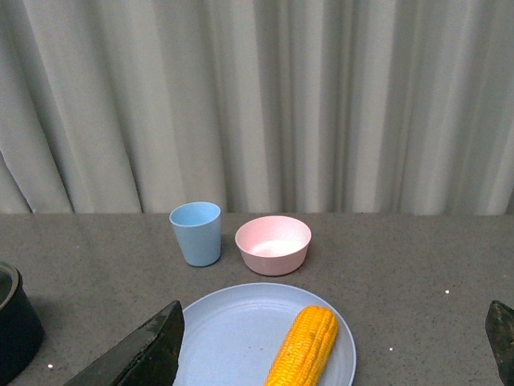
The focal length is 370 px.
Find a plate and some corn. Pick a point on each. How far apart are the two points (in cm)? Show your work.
Plate: pixel (237, 325), depth ≈ 46.5 cm
Corn: pixel (303, 353), depth ≈ 37.6 cm
Gap in the image plane ≈ 8.1 cm
Depth gap = 46.5 − 37.6 = 8.9 cm
Straight-line distance = √(gap in the image plane² + depth gap²) = √(8.1² + 8.9²) = 12.0 cm
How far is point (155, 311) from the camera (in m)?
0.501
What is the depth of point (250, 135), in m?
0.672
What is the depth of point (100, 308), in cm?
50.7
